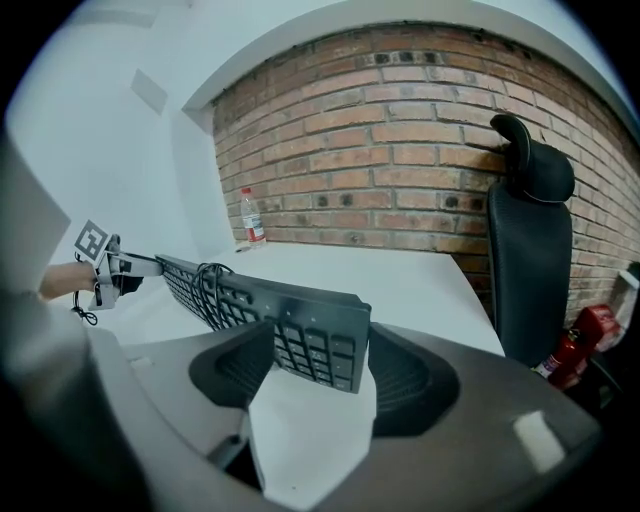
<question>What depth does the camera see the spot at (274, 211) at? Give it in cm. Digits only.</question>
<answer>54.6</answer>
<question>Please compare the spot at (393, 169) and the spot at (233, 150) and say which is nearer to the camera.</question>
<answer>spot at (393, 169)</answer>
<question>What's the straight distance from the spot at (243, 377) over to the spot at (393, 169)? Give it in cm. Digits only.</question>
<answer>45.8</answer>
<question>Between the spot at (243, 377) and the spot at (187, 197), which is further from where the shot was taken?</question>
<answer>spot at (187, 197)</answer>
<question>how far the spot at (423, 180) from the spot at (227, 181)
Give it in cm. Digits only.</question>
<answer>74.0</answer>
